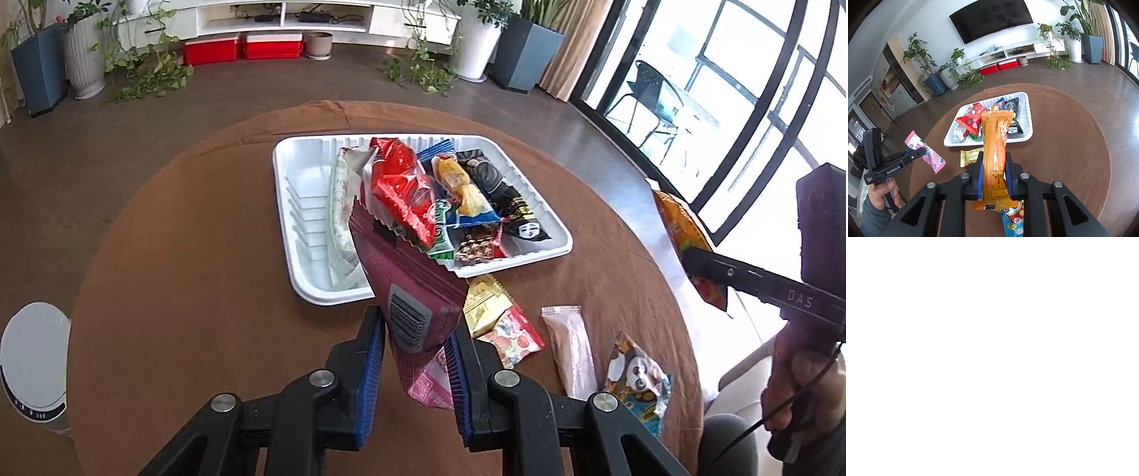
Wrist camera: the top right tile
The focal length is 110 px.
Let me check the distance from the round brown table at <1066, 145> to pixel <941, 175>. [cm]
=> 35.0
Let me check the distance from the long orange snack packet at <995, 138> to the tray at <1027, 109>. [cm]
=> 21.5
Let me check the distance from pixel <904, 106> to pixel <967, 90>. [cm]
=> 286.6
Let me check the distance from pixel <985, 166> to pixel <1033, 54>. [cm]
=> 220.0
